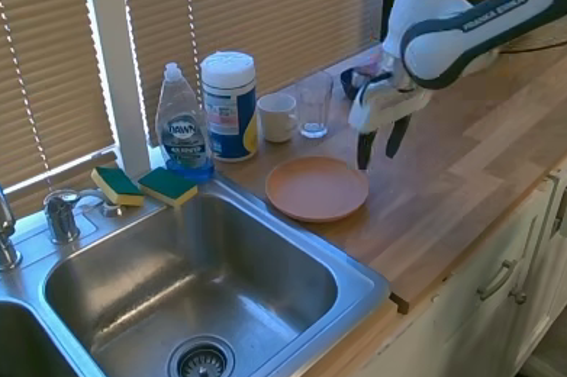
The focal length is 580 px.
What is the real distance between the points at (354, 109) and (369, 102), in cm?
3.1
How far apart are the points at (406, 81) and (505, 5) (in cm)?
23.9
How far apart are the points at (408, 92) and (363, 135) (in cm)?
10.6
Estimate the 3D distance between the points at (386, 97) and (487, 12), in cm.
24.4
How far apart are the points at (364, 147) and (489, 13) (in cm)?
34.3
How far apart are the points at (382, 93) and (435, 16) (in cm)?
14.4
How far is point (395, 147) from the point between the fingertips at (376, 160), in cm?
4.6
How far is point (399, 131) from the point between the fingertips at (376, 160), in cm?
6.8
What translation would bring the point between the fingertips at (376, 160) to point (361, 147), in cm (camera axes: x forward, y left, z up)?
-5.5, 3.5, 2.6
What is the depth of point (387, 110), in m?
0.975
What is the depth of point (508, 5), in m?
0.734
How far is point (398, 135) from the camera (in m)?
1.074
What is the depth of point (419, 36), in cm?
80.7
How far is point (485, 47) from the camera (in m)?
0.762
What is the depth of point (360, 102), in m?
0.936
